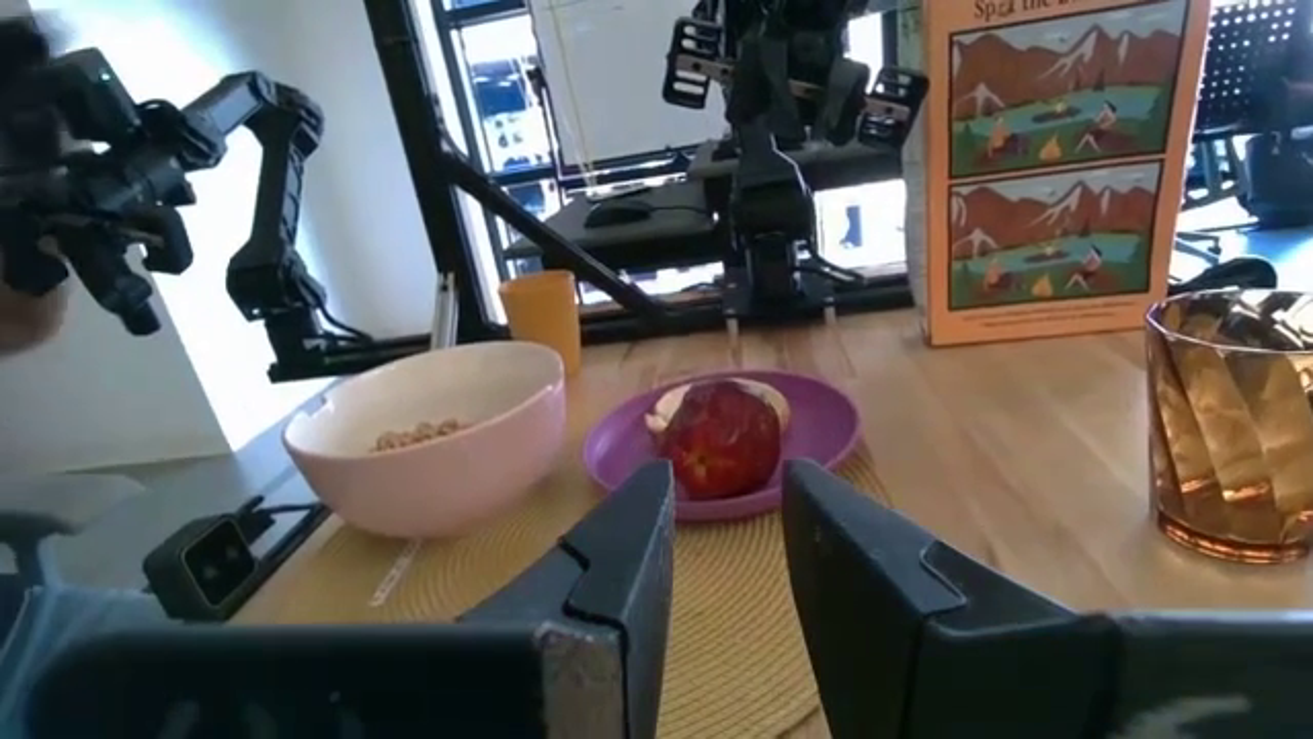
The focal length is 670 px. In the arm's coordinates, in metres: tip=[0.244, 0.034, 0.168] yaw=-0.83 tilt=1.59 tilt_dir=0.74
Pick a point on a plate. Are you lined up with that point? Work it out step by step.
Plate: pixel (823, 419)
Going straight down, the gripper lands: below the picture
Offset right in the picture ~ 0.075 m
Offset up in the picture ~ 0.339 m
Picture right, in the arm's axes = (cos(yaw), sin(yaw)) = (cos(-0.83), sin(-0.83)) = (0.675, -0.738)
Picture up, in the arm's axes = (-sin(yaw), cos(yaw)) = (0.738, 0.675)
Move = offset right * picture right + offset up * picture up = 0.075 * (0.675, -0.738) + 0.339 * (0.738, 0.675) = (0.301, 0.173) m
Goal = tip + move = (0.244, 0.034) + (0.301, 0.173) = (0.545, 0.207) m
Length of the move = sqrt(0.301**2 + 0.173**2) = 0.347 m
Lined up (within 0.02 m)? 0.347 >= 0.02, so no
